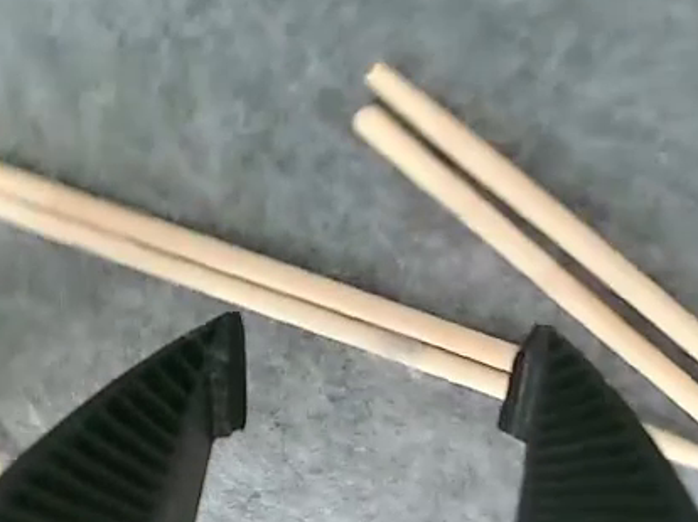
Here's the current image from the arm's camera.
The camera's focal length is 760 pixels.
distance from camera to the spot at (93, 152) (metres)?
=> 0.150 m.
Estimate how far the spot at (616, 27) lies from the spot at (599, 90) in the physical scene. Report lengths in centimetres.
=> 1.1 cm.
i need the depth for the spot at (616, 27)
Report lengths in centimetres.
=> 13.4 cm.
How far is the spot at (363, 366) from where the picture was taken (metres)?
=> 0.178 m.
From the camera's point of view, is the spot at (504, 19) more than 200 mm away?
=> No.
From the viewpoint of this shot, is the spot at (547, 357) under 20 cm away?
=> Yes.
